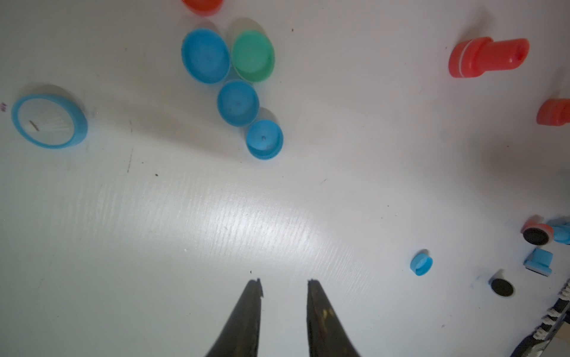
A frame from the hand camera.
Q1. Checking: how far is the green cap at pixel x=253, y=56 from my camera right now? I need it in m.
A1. 0.122 meters.

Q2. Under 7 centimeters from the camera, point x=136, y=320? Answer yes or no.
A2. No.

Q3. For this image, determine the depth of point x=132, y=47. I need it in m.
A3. 0.108 meters.

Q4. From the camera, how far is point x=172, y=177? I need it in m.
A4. 0.134 meters.

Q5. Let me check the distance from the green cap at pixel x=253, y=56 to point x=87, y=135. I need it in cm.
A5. 10.6 centimeters.

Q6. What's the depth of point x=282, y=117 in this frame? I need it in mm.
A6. 142 millimeters.

